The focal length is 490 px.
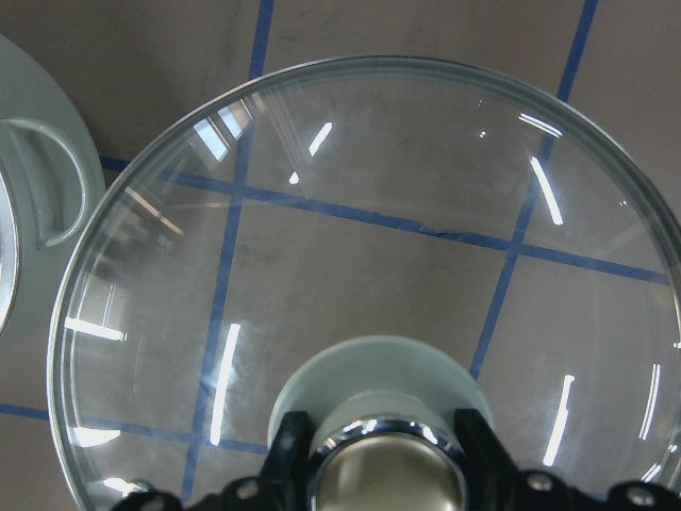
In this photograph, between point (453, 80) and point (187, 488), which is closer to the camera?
point (453, 80)

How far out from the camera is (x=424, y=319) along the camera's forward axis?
0.42 meters

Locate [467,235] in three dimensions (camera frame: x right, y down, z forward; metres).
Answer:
(0.100, -0.014, 0.406)

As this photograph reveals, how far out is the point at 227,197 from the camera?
0.35m

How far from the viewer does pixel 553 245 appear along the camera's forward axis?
0.40 metres

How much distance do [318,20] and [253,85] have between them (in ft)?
0.69

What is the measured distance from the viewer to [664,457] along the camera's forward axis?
0.751 feet

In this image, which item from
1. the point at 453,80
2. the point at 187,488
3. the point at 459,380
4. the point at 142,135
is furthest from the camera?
the point at 187,488

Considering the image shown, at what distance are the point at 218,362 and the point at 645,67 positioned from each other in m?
0.41

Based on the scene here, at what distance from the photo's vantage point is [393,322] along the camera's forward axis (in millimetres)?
411

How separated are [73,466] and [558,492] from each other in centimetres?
17.7

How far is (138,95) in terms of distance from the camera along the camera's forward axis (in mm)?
372

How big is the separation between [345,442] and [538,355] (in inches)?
13.54

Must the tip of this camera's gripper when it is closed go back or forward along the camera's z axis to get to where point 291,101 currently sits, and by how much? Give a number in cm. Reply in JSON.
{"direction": "forward", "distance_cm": 4.1}

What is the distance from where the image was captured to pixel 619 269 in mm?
374

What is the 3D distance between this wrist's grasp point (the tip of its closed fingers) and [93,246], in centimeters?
12.3

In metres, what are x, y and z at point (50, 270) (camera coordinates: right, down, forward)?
(-0.186, 0.012, 0.308)

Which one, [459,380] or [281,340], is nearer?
[459,380]

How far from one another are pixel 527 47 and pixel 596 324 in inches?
8.77

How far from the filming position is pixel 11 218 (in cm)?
26.4

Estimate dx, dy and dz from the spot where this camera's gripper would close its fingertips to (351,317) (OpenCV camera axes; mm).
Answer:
(-7, -6, 245)

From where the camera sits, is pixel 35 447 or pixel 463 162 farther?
pixel 35 447

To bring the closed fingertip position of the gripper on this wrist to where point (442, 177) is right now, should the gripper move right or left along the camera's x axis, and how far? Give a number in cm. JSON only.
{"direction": "right", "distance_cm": 5.7}

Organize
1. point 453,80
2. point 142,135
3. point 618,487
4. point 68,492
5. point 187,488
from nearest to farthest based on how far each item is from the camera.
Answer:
point 618,487
point 453,80
point 142,135
point 187,488
point 68,492

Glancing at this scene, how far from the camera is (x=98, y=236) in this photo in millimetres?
182

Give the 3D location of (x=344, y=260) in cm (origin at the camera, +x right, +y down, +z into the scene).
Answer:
(-0.2, 0.7, 40.5)

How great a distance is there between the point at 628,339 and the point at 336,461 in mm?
342
